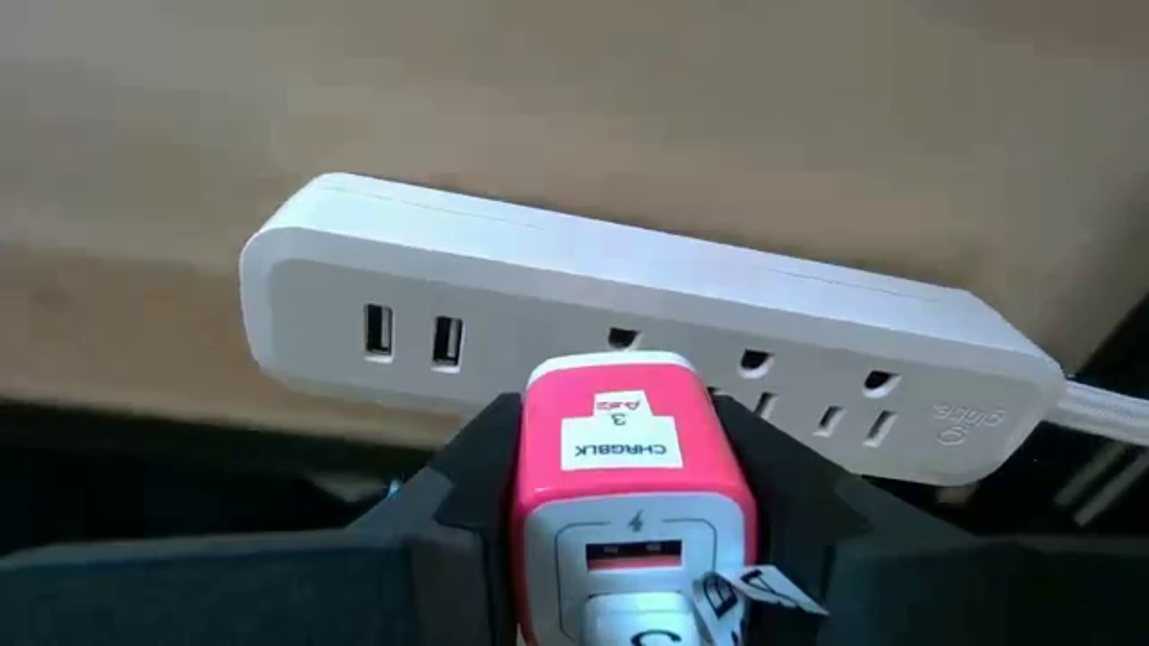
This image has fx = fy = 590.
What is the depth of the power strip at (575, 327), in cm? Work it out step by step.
Real span ≈ 17.1 cm
Endpoints: (241, 266), (1043, 413)
Span in pixels = sqrt((1043 - 241)^2 + (413 - 266)^2) = 815 px
Depth = focal length * real span / span in pixels = 590 * 17.1 / 815 = 12.4 cm
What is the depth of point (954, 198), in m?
0.136
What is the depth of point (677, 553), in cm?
7.2
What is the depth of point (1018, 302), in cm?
15.0
